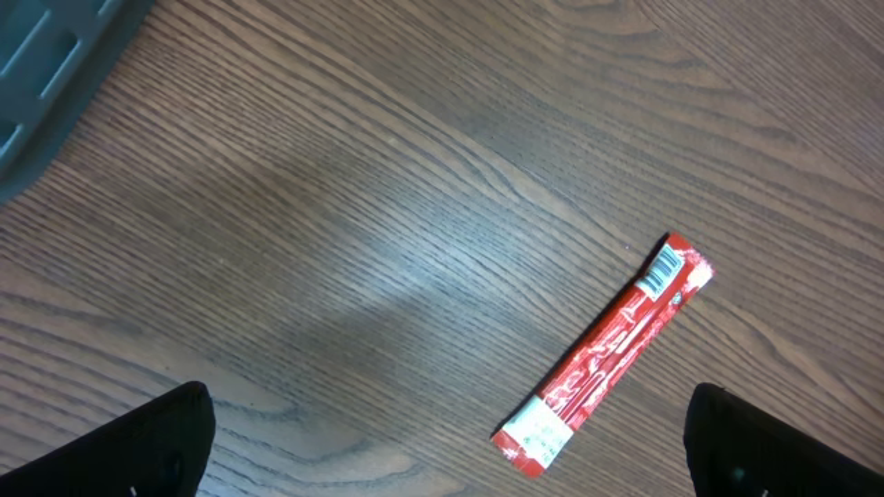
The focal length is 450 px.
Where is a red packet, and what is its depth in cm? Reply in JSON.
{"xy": [532, 436], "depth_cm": 23.4}
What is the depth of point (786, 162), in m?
0.287
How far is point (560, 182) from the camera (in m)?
0.250
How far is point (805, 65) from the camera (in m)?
0.293
